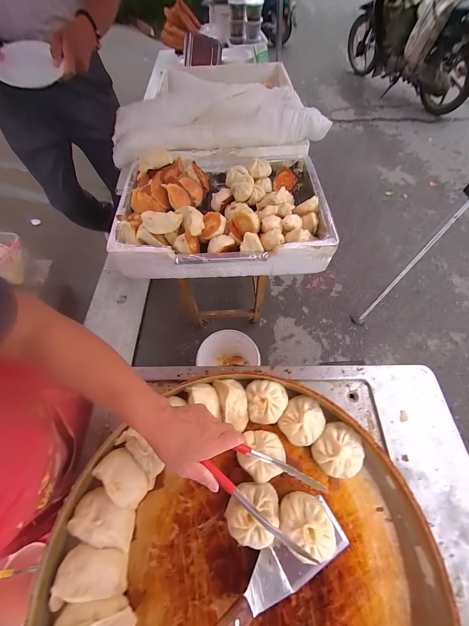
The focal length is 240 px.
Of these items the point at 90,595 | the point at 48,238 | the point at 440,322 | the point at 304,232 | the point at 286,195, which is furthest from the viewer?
the point at 48,238

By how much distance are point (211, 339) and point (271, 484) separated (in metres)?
0.703

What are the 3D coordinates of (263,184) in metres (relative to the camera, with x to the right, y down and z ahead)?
(0.096, -0.428, 0.795)

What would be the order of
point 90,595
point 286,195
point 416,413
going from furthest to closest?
point 286,195
point 416,413
point 90,595

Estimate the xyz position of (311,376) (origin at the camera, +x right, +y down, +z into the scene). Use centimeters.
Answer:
(17.3, 14.1, 53.3)

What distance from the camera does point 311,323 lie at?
1.354m

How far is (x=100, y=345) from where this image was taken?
1.067 feet

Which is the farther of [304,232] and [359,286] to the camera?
[359,286]

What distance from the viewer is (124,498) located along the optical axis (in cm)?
36.7

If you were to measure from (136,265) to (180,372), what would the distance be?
1.032ft

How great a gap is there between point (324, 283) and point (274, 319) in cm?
42.1

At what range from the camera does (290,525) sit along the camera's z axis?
35.4cm

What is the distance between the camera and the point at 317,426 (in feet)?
1.380

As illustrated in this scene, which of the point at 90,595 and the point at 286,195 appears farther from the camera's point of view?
the point at 286,195

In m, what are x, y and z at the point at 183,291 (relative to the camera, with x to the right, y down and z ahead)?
(-0.313, -0.130, 1.460)

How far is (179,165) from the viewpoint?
76.7cm

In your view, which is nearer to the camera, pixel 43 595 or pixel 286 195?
pixel 43 595

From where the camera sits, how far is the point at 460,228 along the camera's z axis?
66.90 inches

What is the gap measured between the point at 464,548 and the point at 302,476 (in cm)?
30.5

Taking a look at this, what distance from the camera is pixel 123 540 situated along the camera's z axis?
356mm

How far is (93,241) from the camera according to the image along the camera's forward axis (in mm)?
1662

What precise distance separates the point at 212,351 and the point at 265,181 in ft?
2.349

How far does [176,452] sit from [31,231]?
199.8 centimetres
